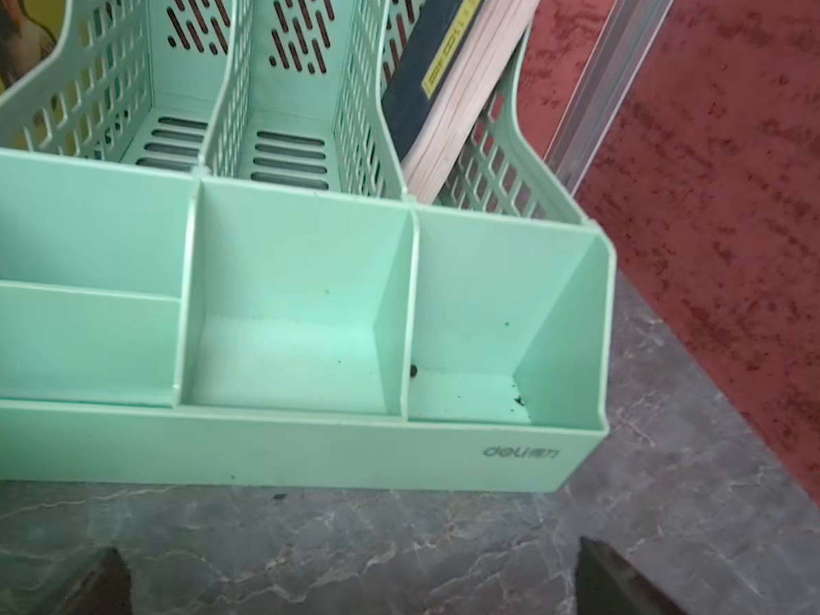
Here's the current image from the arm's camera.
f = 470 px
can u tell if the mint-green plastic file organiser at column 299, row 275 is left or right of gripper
left

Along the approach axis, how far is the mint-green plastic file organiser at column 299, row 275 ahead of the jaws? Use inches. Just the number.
5

